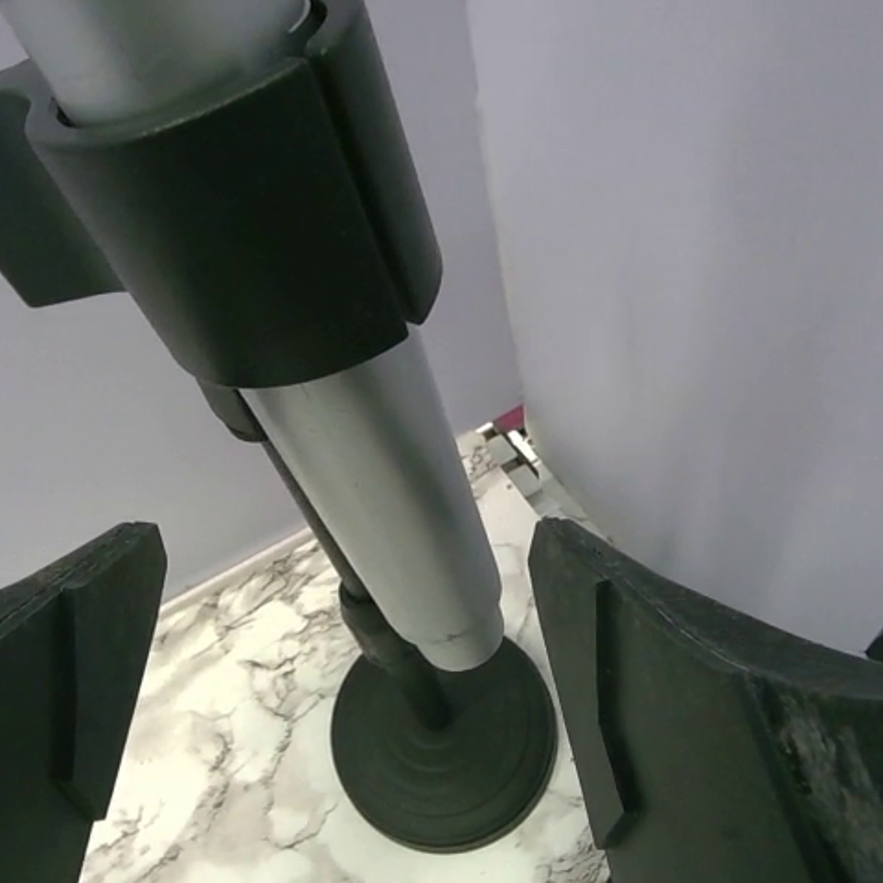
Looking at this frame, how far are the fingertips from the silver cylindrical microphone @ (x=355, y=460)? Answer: From the end effector fingertips to the silver cylindrical microphone @ (x=355, y=460) it is 2.6 cm.
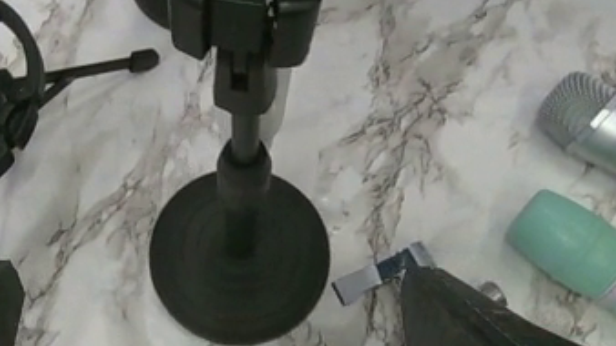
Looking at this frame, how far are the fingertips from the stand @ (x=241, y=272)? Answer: From the end effector fingertips to the stand @ (x=241, y=272) it is 27.7 cm.
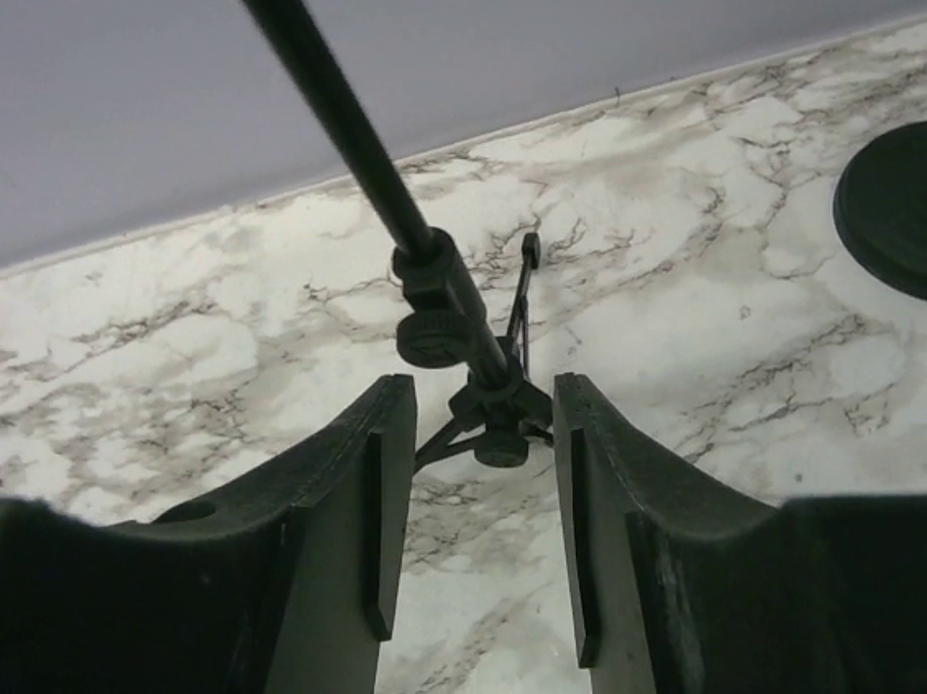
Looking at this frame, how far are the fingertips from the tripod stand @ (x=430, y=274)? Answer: From the end effector fingertips to the tripod stand @ (x=430, y=274) it is 4.3 cm.
